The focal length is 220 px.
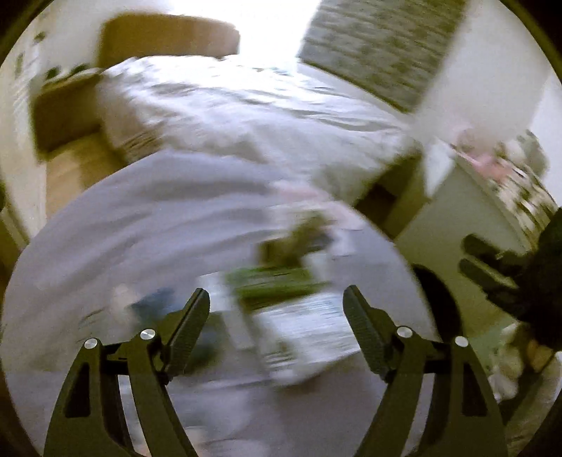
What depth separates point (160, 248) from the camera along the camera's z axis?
0.688ft

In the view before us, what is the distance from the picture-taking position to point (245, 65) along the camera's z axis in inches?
67.27

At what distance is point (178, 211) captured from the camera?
0.816ft

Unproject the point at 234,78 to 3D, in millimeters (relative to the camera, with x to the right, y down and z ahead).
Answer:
(-354, -1303, 1442)

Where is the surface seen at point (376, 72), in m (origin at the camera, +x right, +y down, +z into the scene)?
(0.825, -1.334, 1.261)

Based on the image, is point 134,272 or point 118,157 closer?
point 134,272

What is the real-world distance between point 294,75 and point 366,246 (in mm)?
2114

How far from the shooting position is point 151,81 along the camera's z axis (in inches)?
37.33

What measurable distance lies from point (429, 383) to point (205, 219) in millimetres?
362

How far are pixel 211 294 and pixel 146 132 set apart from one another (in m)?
0.717

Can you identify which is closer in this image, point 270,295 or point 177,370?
point 177,370

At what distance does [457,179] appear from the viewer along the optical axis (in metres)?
0.453

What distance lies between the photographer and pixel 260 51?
1771mm

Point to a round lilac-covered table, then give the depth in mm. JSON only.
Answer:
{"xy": [140, 218], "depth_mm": 221}

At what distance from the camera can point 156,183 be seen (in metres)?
0.256

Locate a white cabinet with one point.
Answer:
[467, 218]

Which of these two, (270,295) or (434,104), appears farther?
(434,104)

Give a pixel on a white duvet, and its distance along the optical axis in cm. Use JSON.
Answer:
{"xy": [263, 116], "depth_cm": 69.4}

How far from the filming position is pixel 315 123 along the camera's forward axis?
0.954m

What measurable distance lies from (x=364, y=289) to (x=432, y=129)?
67.24 inches
